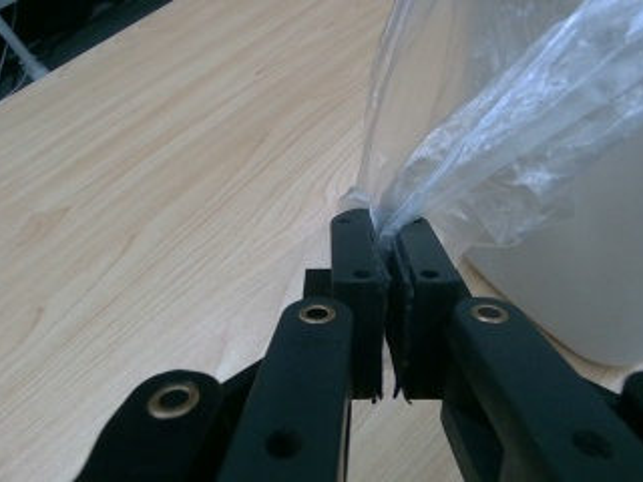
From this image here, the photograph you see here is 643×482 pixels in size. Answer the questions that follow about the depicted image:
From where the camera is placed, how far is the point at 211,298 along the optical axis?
24.1 centimetres

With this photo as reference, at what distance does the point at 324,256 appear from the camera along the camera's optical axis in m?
0.24

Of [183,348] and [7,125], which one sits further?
[7,125]

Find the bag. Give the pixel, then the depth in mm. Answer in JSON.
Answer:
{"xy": [479, 131], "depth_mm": 102}

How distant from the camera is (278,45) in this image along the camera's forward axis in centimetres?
37.3

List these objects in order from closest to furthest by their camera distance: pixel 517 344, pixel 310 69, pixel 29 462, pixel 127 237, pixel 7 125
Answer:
pixel 517 344, pixel 29 462, pixel 127 237, pixel 310 69, pixel 7 125

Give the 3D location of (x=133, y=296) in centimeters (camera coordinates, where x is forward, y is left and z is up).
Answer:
(25.2, 10.6, -3.1)

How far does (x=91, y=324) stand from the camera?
24.6 centimetres

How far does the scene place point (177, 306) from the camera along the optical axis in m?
0.24

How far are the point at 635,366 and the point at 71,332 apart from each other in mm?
282

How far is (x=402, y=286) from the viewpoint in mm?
87

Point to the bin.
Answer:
(641,229)

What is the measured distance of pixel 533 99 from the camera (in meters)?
0.10

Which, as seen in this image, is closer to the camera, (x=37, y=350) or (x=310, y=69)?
(x=37, y=350)

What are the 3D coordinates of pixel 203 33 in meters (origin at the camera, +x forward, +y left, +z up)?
(0.408, 0.109, 0.193)

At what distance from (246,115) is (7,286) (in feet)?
0.62

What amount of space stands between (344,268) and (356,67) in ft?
0.94

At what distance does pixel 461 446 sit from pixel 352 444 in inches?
4.78

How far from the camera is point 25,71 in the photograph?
1739 millimetres
